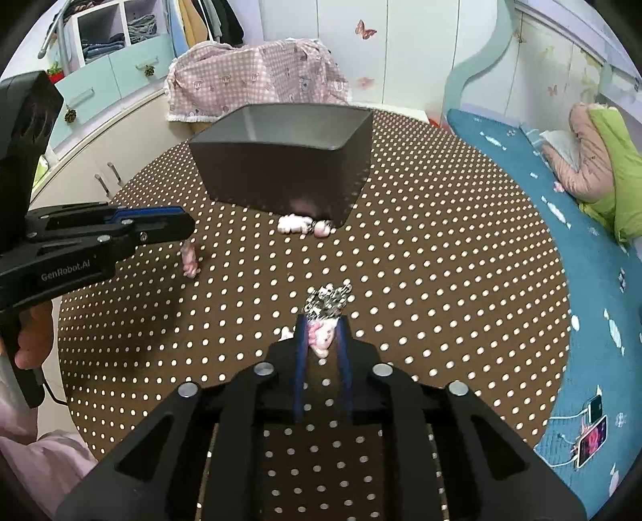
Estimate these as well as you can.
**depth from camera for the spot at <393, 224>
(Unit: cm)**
That's 18.9 centimetres.

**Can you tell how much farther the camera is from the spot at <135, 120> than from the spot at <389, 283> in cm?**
Something like 48.5 centimetres.

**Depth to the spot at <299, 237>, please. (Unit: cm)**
Roughly 18.7 centimetres.

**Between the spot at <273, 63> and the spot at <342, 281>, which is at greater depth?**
That would be the spot at <273, 63>.

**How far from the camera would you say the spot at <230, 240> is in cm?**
19.1 centimetres from the camera.

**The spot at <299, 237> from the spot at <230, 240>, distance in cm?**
Around 5.8 centimetres, point to point.

